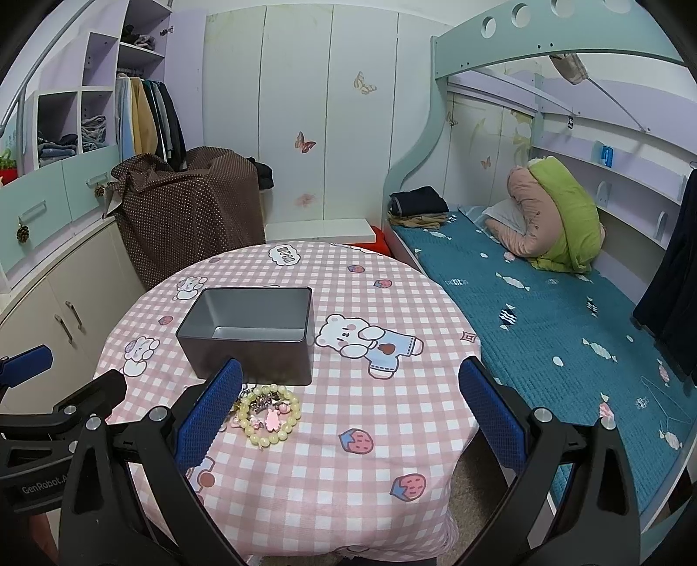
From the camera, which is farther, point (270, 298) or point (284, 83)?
point (284, 83)

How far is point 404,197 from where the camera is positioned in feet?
4.81

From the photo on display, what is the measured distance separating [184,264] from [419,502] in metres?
1.02

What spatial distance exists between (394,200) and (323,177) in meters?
0.45

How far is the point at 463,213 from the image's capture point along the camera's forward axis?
1.72m

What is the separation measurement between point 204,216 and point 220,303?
0.64 meters

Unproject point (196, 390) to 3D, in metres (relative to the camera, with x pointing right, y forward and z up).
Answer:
(-0.053, 0.078, -0.038)

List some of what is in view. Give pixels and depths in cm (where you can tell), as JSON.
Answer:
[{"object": "yellow bracelet", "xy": [269, 418]}, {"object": "bed", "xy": [544, 327], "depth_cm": 75.6}, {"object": "tin", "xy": [252, 333]}]

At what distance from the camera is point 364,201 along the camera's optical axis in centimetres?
165.2

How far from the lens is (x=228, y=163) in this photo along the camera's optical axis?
3.147ft

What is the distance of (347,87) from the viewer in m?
1.26

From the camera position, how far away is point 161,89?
0.89m

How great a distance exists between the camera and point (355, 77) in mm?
1225

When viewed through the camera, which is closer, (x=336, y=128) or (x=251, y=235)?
(x=251, y=235)

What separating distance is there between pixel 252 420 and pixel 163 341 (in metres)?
0.20

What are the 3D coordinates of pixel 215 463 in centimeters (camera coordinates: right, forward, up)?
(-12.2, 18.4, -16.6)

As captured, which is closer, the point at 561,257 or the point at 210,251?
the point at 210,251

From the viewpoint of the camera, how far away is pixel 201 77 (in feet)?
3.38
